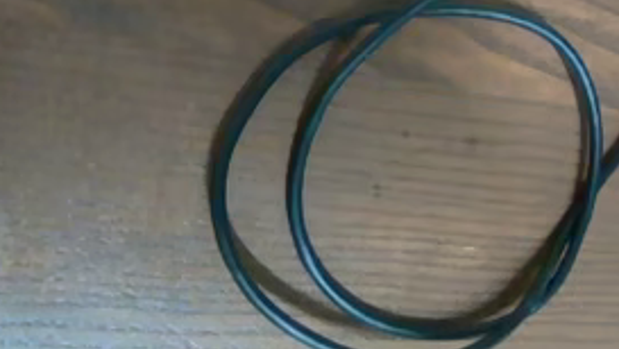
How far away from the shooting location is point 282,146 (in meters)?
0.222

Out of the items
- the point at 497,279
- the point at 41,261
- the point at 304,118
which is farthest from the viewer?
the point at 497,279

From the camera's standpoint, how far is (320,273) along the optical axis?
0.722ft

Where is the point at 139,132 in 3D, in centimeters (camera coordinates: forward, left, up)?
(20.9, 4.7, 1.1)

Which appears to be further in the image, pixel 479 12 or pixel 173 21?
pixel 479 12

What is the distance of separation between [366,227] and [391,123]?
3.4 centimetres

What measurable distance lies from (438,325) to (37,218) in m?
0.125

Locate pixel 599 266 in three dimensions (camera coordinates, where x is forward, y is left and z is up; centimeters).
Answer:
(25.8, -10.5, -3.3)

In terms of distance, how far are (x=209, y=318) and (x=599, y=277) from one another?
0.141 m

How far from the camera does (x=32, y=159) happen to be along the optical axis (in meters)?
0.201

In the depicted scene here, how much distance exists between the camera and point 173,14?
21.3 centimetres

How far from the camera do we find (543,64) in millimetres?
252

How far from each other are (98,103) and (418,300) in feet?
0.373

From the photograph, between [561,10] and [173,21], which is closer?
[173,21]

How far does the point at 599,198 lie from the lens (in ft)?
0.849

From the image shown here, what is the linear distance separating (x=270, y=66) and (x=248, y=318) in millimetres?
75

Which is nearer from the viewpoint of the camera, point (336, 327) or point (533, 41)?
point (336, 327)

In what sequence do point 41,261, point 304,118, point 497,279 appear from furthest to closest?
point 497,279 > point 304,118 > point 41,261

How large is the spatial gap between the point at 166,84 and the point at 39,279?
63mm

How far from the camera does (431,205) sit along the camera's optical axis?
23.8 centimetres

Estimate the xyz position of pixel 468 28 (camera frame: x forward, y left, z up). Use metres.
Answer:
(0.243, -0.053, 0.048)

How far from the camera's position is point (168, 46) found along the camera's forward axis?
0.212 m

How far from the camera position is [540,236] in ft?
0.822
